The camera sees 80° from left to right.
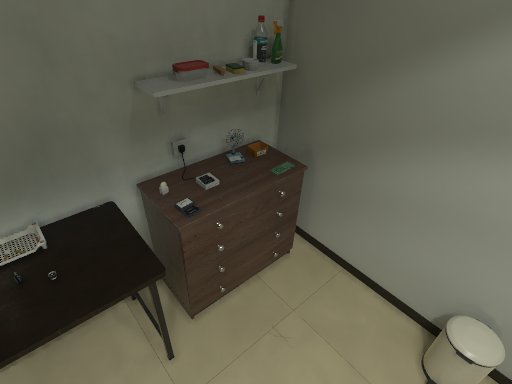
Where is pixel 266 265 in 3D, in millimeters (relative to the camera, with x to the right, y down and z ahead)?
(75, 523, 2159)

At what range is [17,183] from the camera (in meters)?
1.29

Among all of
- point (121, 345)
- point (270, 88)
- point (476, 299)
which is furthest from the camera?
point (270, 88)

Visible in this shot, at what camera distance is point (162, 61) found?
1.46m

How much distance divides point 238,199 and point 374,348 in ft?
3.94

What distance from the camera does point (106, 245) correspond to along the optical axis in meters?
1.36

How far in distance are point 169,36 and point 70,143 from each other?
2.193 ft

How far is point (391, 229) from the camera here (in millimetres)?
1823

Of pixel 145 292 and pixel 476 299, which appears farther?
pixel 145 292

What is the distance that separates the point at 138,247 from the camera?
1.35 meters

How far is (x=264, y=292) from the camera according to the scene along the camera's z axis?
2.07m

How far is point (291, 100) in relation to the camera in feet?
6.74

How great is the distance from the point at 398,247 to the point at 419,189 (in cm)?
42.0

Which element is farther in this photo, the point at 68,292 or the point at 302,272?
the point at 302,272

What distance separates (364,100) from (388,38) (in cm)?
31.4

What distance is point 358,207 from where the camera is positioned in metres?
1.95

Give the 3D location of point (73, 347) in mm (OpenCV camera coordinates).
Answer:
(-1037, 884, 1723)

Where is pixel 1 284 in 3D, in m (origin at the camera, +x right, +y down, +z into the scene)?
(-0.985, 0.358, 1.173)

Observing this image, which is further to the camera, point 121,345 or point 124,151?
point 121,345

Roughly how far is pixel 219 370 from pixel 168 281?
63.5cm

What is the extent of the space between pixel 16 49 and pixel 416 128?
5.622 ft

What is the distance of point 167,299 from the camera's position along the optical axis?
1.99 meters

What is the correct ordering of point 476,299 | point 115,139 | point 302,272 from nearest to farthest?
point 115,139
point 476,299
point 302,272
